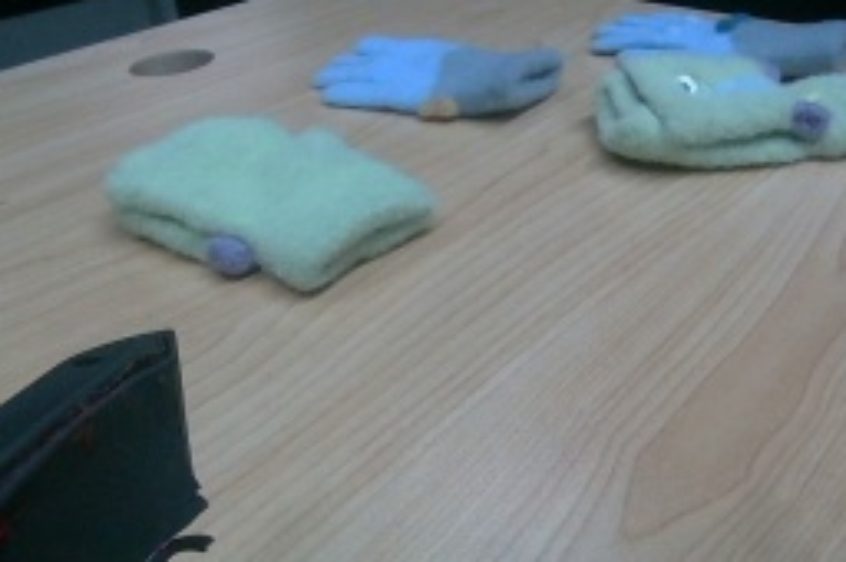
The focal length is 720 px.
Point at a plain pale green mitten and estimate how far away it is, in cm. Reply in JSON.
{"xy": [249, 196], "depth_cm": 24.4}
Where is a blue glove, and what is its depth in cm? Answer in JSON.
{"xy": [424, 77], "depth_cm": 35.3}
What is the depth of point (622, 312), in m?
0.21
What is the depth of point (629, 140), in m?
0.28
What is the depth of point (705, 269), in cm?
22.8
